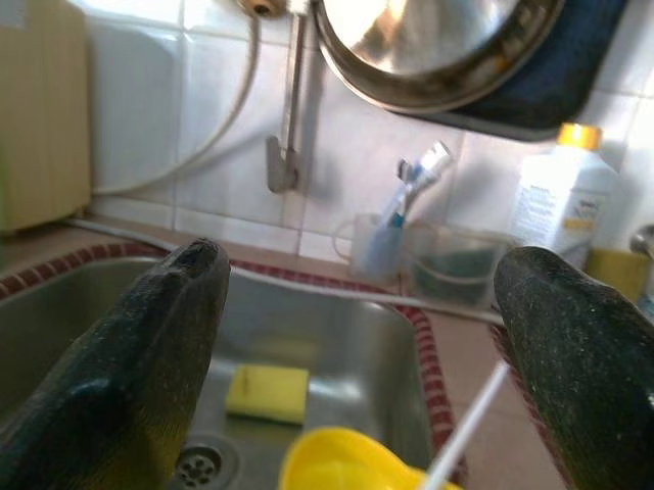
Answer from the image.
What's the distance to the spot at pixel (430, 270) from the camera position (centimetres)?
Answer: About 46.0 centimetres.
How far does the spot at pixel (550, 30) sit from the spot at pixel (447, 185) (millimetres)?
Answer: About 203 millimetres.
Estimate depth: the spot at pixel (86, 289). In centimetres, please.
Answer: About 48.0 centimetres.
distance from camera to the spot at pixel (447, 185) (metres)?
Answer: About 0.545 metres.
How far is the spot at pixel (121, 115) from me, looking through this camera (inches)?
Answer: About 22.7 inches.
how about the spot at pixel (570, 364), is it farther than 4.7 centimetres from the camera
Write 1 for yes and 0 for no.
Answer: 1
